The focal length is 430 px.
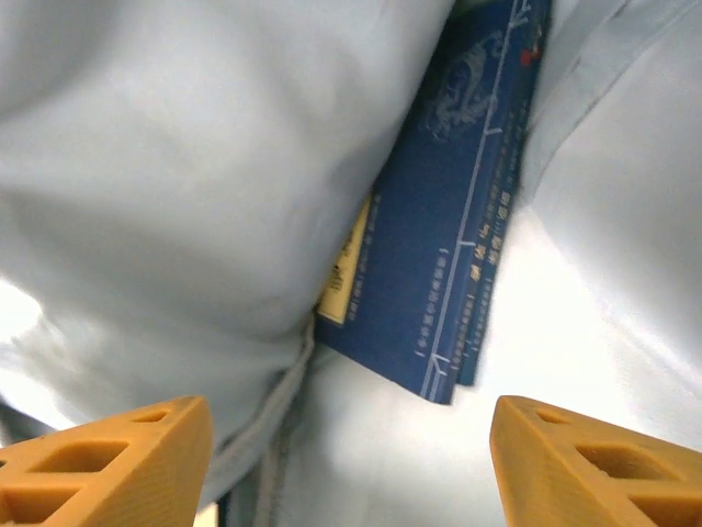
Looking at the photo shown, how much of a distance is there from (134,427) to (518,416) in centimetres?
7.0

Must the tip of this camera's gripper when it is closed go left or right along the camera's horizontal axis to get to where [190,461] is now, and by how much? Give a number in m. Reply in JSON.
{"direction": "left", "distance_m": 0.032}

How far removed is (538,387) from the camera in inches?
8.36

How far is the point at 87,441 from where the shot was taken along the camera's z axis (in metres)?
0.072

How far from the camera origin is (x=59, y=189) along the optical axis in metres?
0.175

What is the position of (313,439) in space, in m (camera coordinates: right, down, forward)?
(-0.027, 0.135, 0.325)

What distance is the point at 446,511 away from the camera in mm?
244

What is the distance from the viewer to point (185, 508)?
0.083 metres

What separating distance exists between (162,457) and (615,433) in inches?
3.06

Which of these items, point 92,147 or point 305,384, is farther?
point 305,384

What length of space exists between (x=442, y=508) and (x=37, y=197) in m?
0.256

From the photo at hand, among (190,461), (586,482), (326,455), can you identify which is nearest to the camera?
(586,482)

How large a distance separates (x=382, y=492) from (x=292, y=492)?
0.089 meters

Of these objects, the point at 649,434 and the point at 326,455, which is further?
the point at 326,455

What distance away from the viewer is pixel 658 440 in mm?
72

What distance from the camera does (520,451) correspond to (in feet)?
0.262

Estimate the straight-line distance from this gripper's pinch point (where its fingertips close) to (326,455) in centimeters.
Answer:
24.5

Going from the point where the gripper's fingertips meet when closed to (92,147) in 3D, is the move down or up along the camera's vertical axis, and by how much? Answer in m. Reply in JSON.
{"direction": "up", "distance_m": 0.082}

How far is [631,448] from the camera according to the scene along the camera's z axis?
0.070 meters

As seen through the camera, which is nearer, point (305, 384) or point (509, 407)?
point (509, 407)

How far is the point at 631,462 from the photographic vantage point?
7.1 centimetres

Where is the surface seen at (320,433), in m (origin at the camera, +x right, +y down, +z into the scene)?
(-0.021, 0.128, 0.321)

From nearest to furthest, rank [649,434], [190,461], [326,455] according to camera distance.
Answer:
[190,461]
[649,434]
[326,455]

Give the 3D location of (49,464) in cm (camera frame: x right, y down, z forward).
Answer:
(-4.7, 3.2, 6.7)

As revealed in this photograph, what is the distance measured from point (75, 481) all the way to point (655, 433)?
202 millimetres

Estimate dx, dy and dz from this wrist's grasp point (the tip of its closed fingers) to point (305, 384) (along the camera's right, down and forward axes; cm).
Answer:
(-3.4, 6.4, 24.6)
